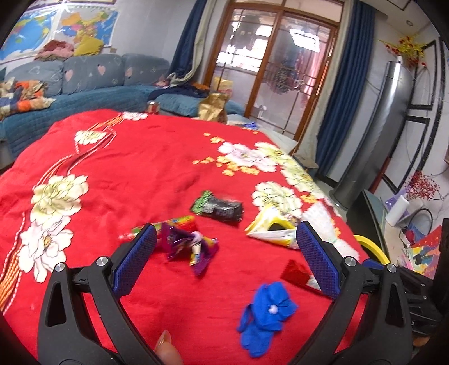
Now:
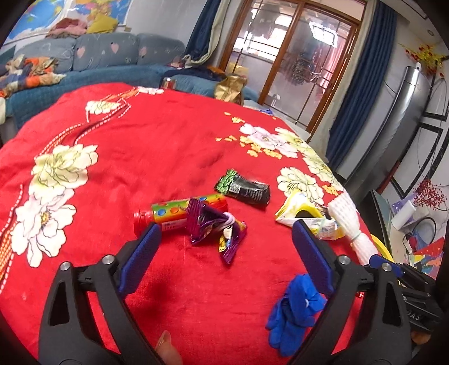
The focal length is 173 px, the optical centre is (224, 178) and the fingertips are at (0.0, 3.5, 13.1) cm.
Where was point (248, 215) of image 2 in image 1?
[221, 232]
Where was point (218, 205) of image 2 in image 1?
[188, 226]
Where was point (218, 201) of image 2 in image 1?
[189, 222]
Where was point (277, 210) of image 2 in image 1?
[248, 226]
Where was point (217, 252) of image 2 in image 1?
[189, 265]
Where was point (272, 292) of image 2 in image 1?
[242, 299]
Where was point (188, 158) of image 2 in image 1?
[166, 183]
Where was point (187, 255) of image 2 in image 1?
[164, 269]
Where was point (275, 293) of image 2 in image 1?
[245, 300]
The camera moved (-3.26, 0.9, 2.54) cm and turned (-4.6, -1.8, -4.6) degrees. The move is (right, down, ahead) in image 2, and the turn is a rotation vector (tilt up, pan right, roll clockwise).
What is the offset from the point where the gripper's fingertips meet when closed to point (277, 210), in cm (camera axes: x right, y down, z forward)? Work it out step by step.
Match in image 1: (248, 226)
Lens distortion: small
Corrected for the turn = (248, 226) rotated by (4.6, 1.8, 4.6) degrees = (250, 213)
Disparity in x = 250 − 277 = -27 px
Pixels from centre = 250 − 224 = 26 px
Depth = (focal length × move right − pixels from centre × move ahead) / disparity = (173 × (-3.26) − 26 × 2.54) / (-27) = (-563.98 − 66.04) / (-27) = -630.02 / (-27) = 23.3 cm
Right of the camera ≈ 7.5 cm
Down from the camera ≈ 4.5 cm
From the fingertips = (right, down, depth) − fingertips = (7.5, 4.5, 23.3) − (0.0, 3.5, 13.1) = (7.5, 1.0, 10.2) cm
Between the fingers? no
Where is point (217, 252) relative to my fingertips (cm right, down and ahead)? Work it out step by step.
Match in image 1: (189, 265)
Lens distortion: too large to triangulate
Depth ≈ 16.1 cm
Right of the camera ≈ -0.6 cm
Down from the camera ≈ 7.3 cm
From the fingertips = (right, down, depth) − fingertips = (-0.6, 7.3, 16.1) − (0.0, 3.5, 13.1) = (-0.6, 3.8, 3.0) cm
Between the fingers? no
